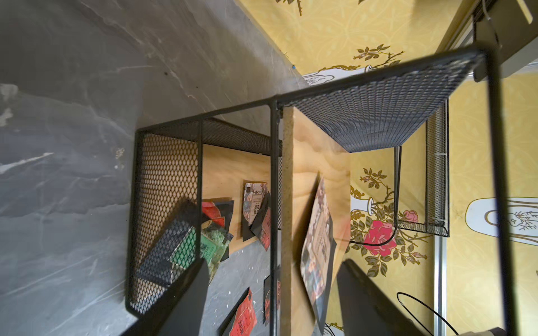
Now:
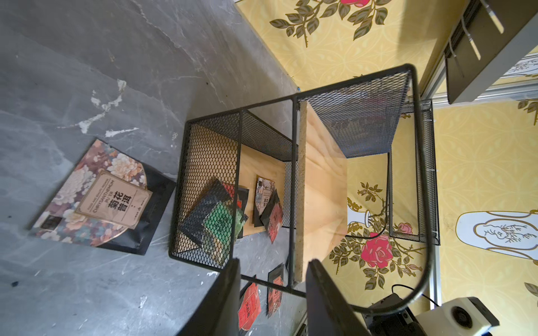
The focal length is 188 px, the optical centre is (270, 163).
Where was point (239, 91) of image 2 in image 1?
[215, 79]
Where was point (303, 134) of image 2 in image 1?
[287, 161]
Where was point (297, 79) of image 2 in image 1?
[291, 56]
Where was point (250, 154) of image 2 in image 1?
[234, 157]
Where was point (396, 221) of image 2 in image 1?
[400, 209]
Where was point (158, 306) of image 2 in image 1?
out of view
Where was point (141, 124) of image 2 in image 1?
[56, 146]
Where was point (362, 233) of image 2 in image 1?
[365, 222]
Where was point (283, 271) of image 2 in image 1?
hidden
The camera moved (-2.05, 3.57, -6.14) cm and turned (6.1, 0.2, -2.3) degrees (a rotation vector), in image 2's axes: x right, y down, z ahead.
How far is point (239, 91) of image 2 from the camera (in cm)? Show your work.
Same point in image 1: (215, 79)
Lens distortion: small, but non-square pixels can throw off triangulation
Depth by eye ≈ 35.0 cm
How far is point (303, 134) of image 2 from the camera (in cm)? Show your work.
Same point in image 1: (287, 161)
Lens distortion: small
Without the rotation = (287, 161) rotated by (-6.1, -0.2, 2.3) degrees = (286, 182)
Parallax in y = 182 - 134 = 48 px
Pixels from centre = 182 - 163 = 19 px
Depth = (focal length * move down - pixels from centre * move ahead) / parallax = (188 * 3.57 - 19 * (-6.14)) / 48 = (671.16 - (-116.66)) / 48 = 787.82 / 48 = 16.4 cm
